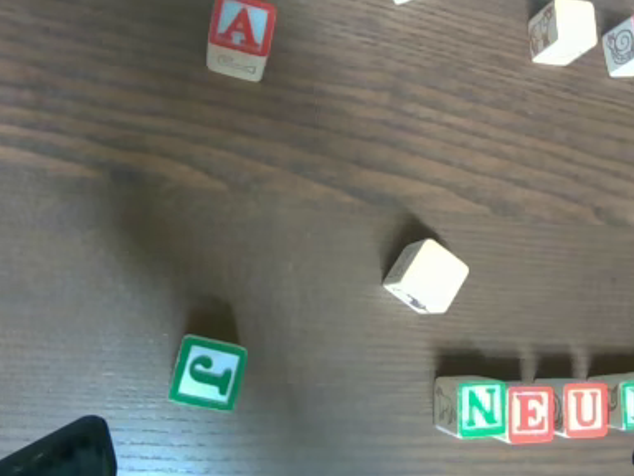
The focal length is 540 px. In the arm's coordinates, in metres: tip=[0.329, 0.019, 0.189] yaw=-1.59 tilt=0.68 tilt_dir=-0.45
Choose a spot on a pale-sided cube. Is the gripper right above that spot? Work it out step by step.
Pale-sided cube: at (562, 27)
Going straight down, the gripper lands at: (244, 374)
Offset right in the picture ≈ 0.180 m
Offset up in the picture ≈ 0.213 m
Picture right, in the arm's axes = (cos(yaw), sin(yaw)) = (cos(-1.59), sin(-1.59)) = (-0.019, -1.000)
Picture up, in the arm's axes = (-sin(yaw), cos(yaw)) = (1.000, -0.019)
Move = offset right × picture right + offset up × picture up = 0.180 × (-0.019, -1.000) + 0.213 × (1.000, -0.019) = (0.210, -0.184) m
Target = tip + move = (0.329, 0.019) + (0.210, -0.184) = (0.539, -0.165) m
Length of the move = √(0.210² + (-0.184)²) = 0.279 m
Lined up (within 0.02 m)? 0.279 ≥ 0.02, so no
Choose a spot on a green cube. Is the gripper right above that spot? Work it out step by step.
Green cube: at (210, 364)
Going straight down, the gripper lands at: (244, 374)
Offset right in the picture ≈ -0.019 m
Offset up in the picture ≈ 0.007 m
Picture right, in the arm's axes = (cos(yaw), sin(yaw)) = (cos(-1.59), sin(-1.59)) = (-0.019, -1.000)
Picture up, in the arm's axes = (-sin(yaw), cos(yaw)) = (1.000, -0.019)
Move = offset right × picture right + offset up × picture up = -0.019 × (-0.019, -1.000) + 0.007 × (1.000, -0.019) = (0.007, 0.019) m
Target = tip + move = (0.329, 0.019) + (0.007, 0.019) = (0.336, 0.038) m
Length of the move = √(0.007² + 0.019²) = 0.02025 m
Lined up (within 0.02 m)? 0.02025 ≥ 0.02, so no
